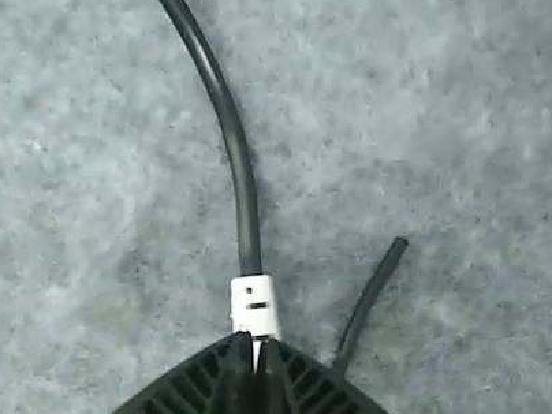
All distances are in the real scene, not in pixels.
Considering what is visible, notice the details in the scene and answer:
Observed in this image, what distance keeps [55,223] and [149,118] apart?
36 millimetres

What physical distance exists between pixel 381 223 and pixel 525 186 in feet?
0.121

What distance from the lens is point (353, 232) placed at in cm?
15.6

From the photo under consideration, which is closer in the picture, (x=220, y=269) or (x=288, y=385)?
(x=288, y=385)

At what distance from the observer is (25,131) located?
161 millimetres

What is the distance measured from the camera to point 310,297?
0.508ft

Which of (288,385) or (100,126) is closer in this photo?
(288,385)

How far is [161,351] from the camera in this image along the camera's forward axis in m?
0.155

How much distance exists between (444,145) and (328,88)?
0.033m

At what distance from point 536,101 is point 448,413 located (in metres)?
0.081

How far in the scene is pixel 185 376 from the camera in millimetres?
111

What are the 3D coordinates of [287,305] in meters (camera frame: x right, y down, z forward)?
(0.003, 0.025, 0.155)

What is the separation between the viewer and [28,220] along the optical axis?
159mm

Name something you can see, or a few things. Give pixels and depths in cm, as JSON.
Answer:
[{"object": "white plug", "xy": [253, 302], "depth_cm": 14.2}]

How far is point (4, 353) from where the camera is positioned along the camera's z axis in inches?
6.15

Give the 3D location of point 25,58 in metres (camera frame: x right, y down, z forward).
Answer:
(-0.064, -0.038, 0.163)

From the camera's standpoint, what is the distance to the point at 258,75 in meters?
0.160
